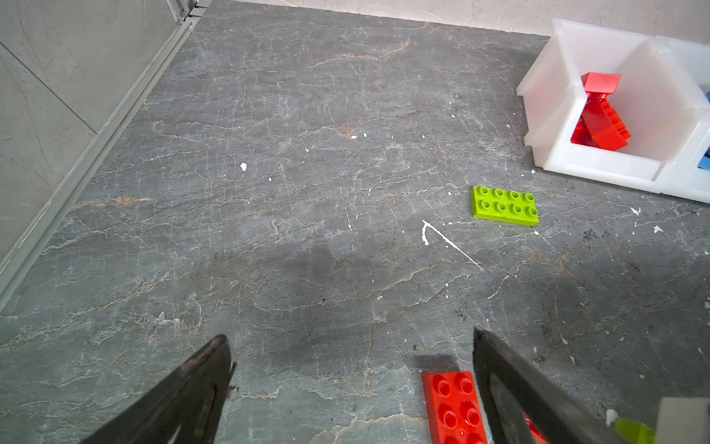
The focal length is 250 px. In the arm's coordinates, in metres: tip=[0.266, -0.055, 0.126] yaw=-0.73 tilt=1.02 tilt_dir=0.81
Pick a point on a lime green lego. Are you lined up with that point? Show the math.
Lime green lego: pixel (499, 205)
Going straight down, the gripper lands at: (345, 365)
Gap right in the picture ≈ 0.156 m
Gap up in the picture ≈ 0.132 m
Picture right, in the arm's axes = (cos(yaw), sin(yaw)) = (cos(-0.73), sin(-0.73)) = (0.745, -0.667)
Picture up, in the arm's axes = (-sin(yaw), cos(yaw)) = (0.667, 0.745)
Move = gap right · picture right + gap up · picture up = 0.156 · (0.745, -0.667) + 0.132 · (0.667, 0.745) = (0.204, -0.006) m
Goal = tip + move = (0.266, -0.055) + (0.204, -0.006) = (0.470, -0.061) m
Distance to move = √(0.204² + (-0.006)²) = 0.204 m
Lined up (within 0.02 m)? 0.204 ≥ 0.02, so no
